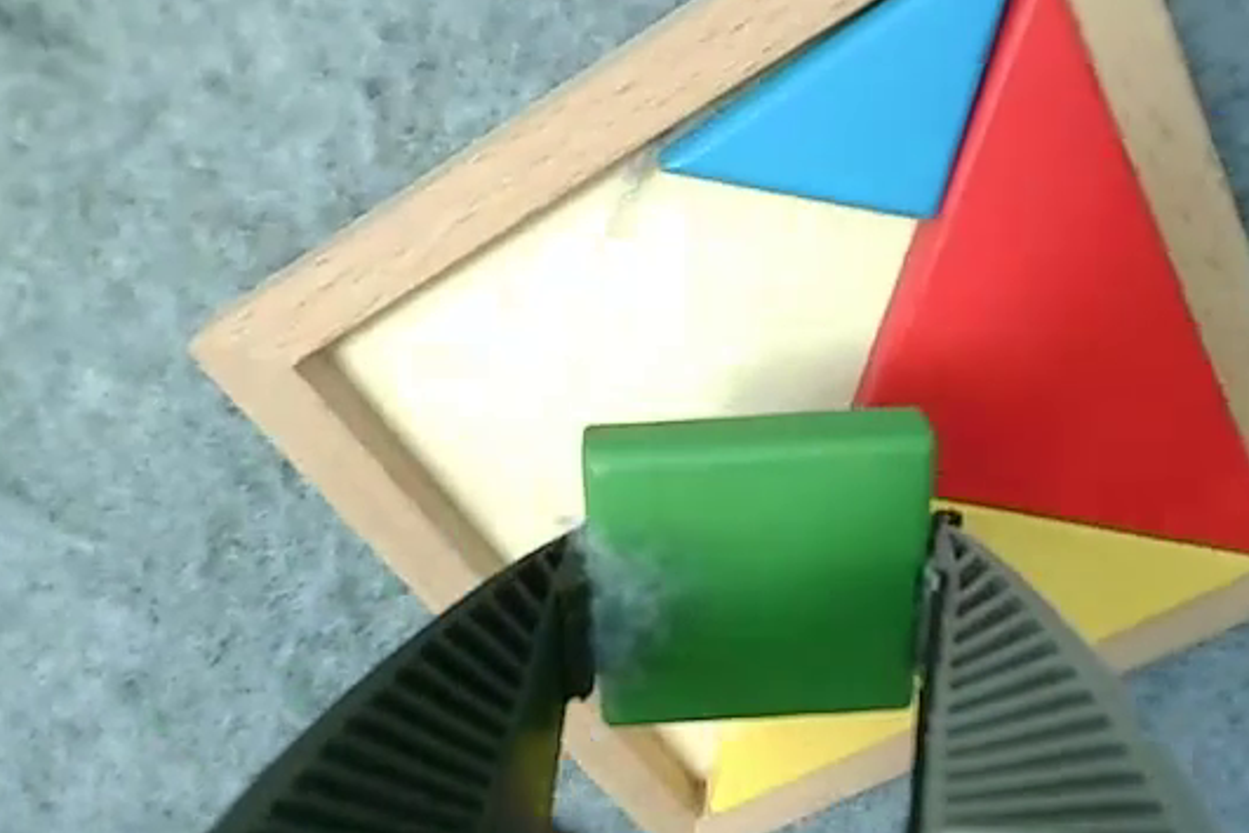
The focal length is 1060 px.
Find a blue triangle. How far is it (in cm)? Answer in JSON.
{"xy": [873, 85], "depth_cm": 12.1}
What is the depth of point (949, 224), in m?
0.129
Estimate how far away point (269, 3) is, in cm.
12.4
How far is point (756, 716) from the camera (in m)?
0.131
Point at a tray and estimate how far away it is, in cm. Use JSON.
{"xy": [612, 135], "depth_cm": 12.4}
